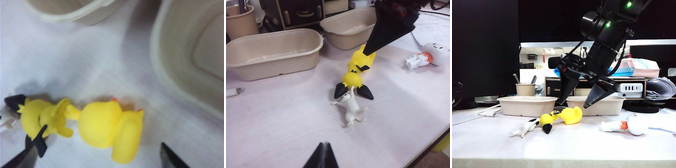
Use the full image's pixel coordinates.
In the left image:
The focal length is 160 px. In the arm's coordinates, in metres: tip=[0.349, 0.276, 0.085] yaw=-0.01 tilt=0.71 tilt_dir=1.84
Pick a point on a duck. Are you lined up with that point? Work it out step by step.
Duck: at (108, 131)
Where the gripper would land, going straight down: (108, 138)
Error right in the image ≈ 0.000 m
Error up in the image ≈ 0.005 m
Image right, in the arm's axes = (cos(yaw), sin(yaw)) = (cos(-0.01), sin(-0.01)) = (1.000, -0.010)
Image up, in the arm's axes = (-sin(yaw), cos(yaw)) = (0.010, 1.000)
Move = error right × image right + error up × image up = 0.000 × (1.000, -0.010) + 0.005 × (0.010, 1.000) = (0.000, 0.005) m
Target = tip + move = (0.349, 0.276) + (0.000, 0.005) = (0.349, 0.281) m
Length of the move = √(0.000² + 0.005²) = 0.005 m
Lined up (within 0.02 m)? 0.005 < 0.02, so yes
